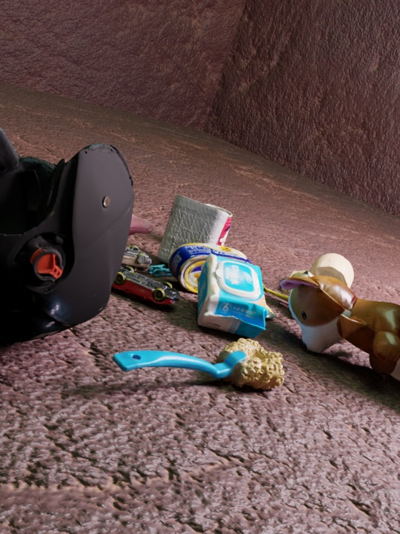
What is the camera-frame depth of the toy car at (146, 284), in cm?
96.9
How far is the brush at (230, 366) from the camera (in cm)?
76.7
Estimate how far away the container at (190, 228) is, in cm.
115.2
